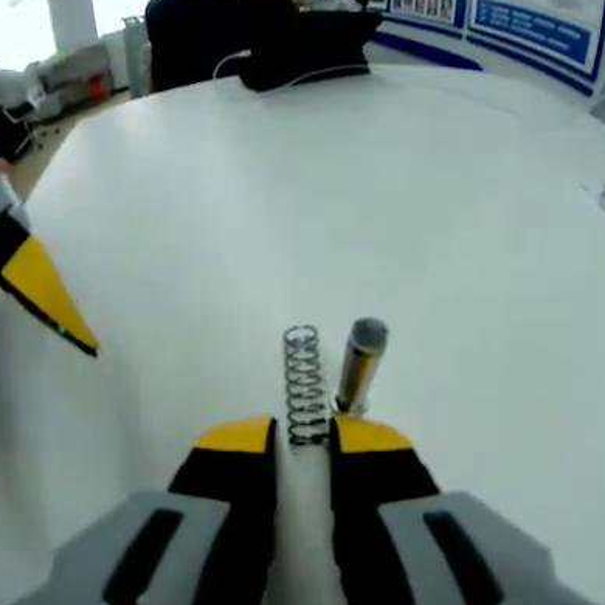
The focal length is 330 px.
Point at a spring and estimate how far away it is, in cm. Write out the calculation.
Position in the image: (300, 380)
Edges: (286, 386), (325, 384)
Size in the image = √((325 - 286)² + (386 - 384)²) = 39 px
Real size ≈ 1.7 cm
Depth = focal length · real size / size in the image = 330 · 1.7 / 39 = 14.4 cm
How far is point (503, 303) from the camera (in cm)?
16.3
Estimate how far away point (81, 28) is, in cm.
256.5
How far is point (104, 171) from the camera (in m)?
0.280
